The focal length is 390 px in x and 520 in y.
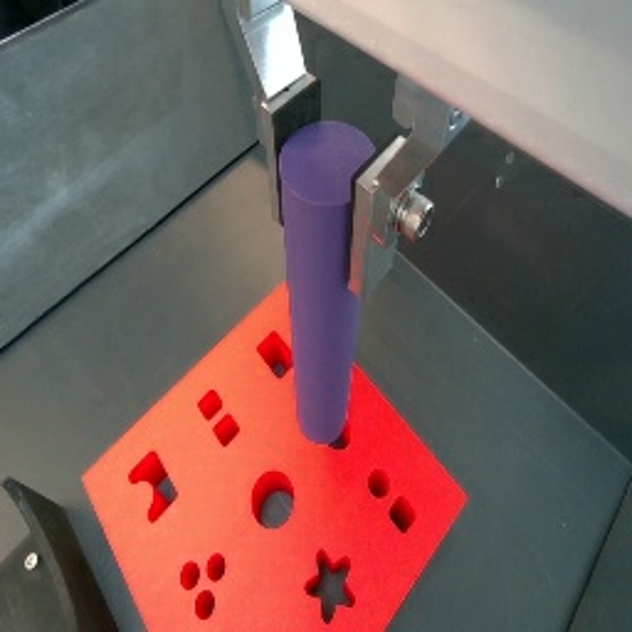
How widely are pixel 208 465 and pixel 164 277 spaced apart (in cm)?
21.7

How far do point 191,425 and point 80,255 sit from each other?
248mm

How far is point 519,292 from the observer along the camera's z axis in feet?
1.230

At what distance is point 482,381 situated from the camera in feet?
1.340

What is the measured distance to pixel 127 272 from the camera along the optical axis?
0.477 meters

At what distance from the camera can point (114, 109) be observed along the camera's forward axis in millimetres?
472

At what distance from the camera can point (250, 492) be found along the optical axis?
31.8 centimetres

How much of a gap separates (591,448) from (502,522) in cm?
11.3

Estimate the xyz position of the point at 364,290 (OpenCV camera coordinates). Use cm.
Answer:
(1.9, -0.7, 13.0)

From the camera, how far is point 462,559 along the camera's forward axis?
0.338 metres

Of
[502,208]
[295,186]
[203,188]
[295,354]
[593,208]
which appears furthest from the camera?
[203,188]

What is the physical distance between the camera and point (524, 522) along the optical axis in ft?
1.147

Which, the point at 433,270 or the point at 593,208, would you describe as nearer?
the point at 593,208

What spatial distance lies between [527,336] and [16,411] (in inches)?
21.18

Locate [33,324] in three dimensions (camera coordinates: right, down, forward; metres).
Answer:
(-0.325, 0.008, 0.449)

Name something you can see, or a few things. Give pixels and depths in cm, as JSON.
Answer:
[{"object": "cylinder", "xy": [317, 297], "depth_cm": 14.2}]

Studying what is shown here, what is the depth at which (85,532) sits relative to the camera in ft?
1.160
